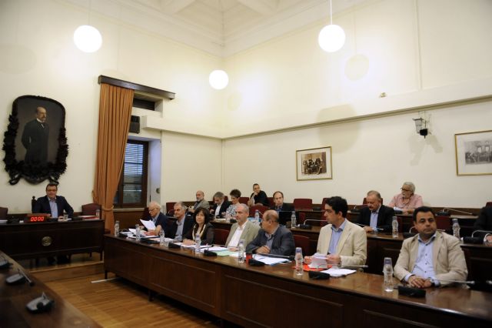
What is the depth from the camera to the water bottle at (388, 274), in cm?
227.8
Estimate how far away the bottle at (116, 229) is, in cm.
496.5
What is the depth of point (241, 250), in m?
3.269
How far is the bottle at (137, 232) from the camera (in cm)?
443.1
